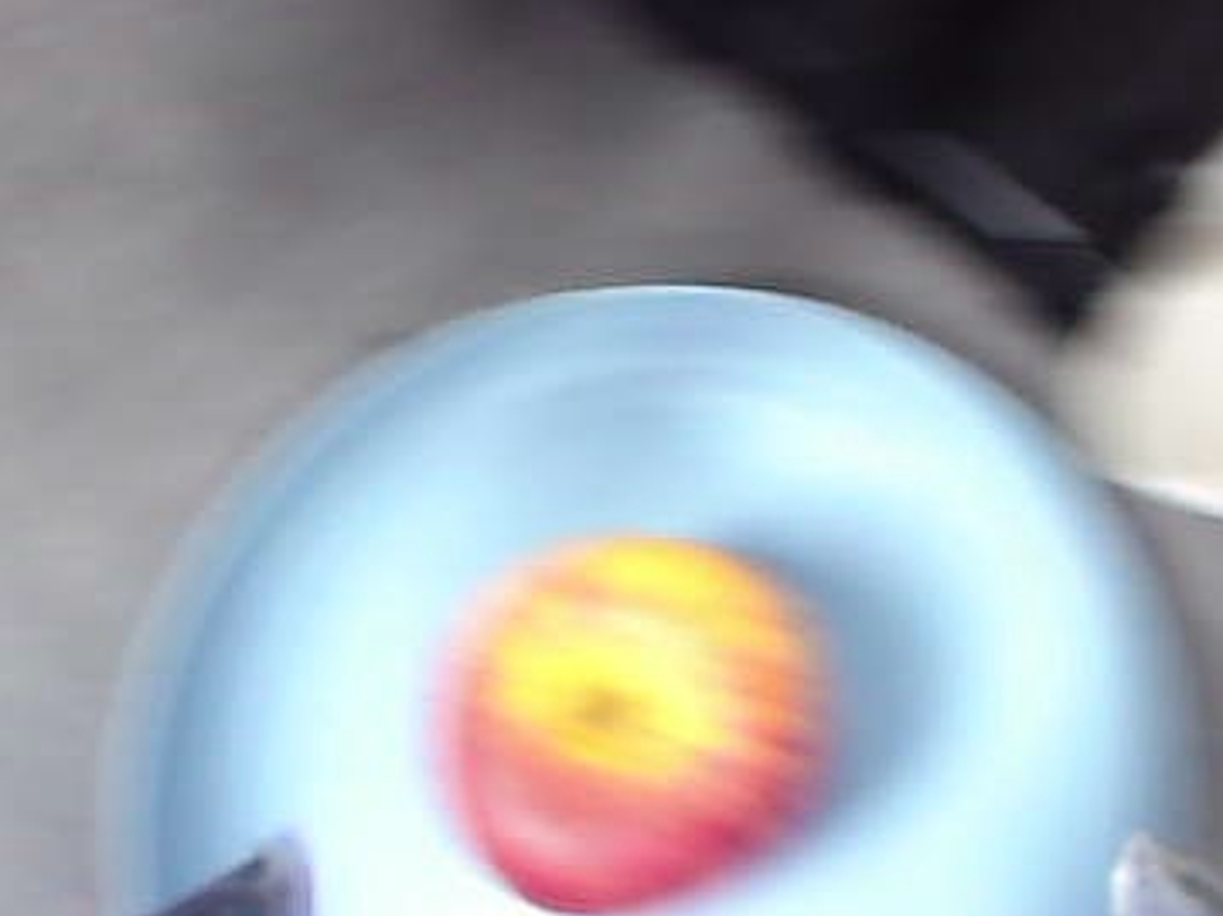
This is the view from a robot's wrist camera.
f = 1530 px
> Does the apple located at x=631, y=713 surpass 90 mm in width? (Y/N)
N.
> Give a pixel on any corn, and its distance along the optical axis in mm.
I'd need a view that shows the corn, and this one doesn't.
